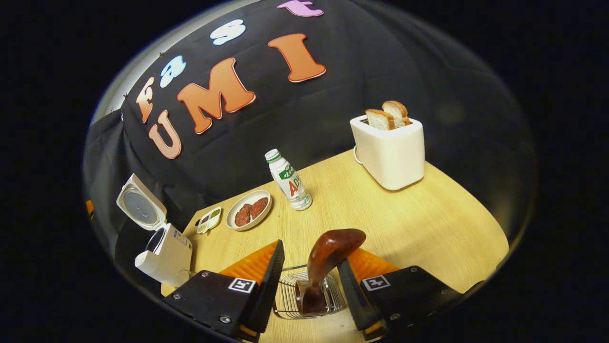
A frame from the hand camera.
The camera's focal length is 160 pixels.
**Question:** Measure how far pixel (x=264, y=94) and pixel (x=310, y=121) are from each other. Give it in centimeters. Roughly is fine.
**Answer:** Approx. 24 cm

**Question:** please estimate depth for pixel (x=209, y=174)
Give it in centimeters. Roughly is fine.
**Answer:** Approx. 75 cm

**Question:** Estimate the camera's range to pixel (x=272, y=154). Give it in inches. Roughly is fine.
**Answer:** Approx. 14 in

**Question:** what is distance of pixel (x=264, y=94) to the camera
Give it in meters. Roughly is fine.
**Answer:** Approx. 0.53 m

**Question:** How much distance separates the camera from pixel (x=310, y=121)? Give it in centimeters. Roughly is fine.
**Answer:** Approx. 61 cm

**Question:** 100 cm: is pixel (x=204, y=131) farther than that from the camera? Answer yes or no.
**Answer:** No

